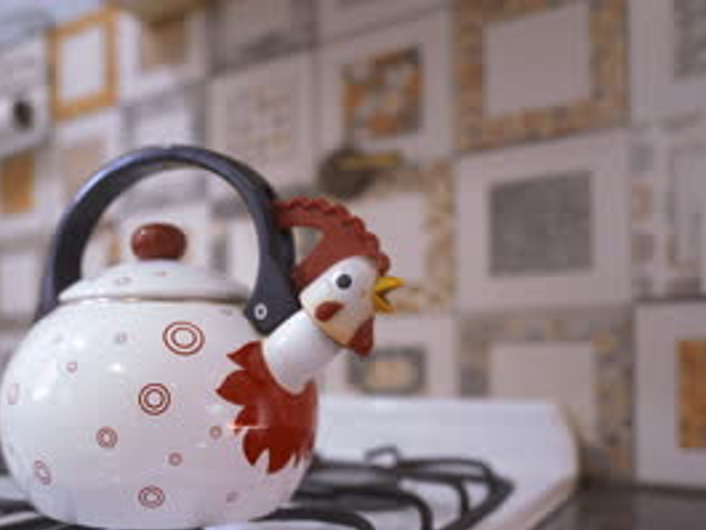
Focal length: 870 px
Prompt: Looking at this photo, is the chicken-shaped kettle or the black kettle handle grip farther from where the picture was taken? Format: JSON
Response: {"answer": "black kettle handle grip"}

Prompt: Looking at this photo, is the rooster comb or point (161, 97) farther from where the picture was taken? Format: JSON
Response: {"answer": "point (161, 97)"}

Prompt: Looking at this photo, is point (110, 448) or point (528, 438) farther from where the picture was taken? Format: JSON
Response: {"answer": "point (528, 438)"}

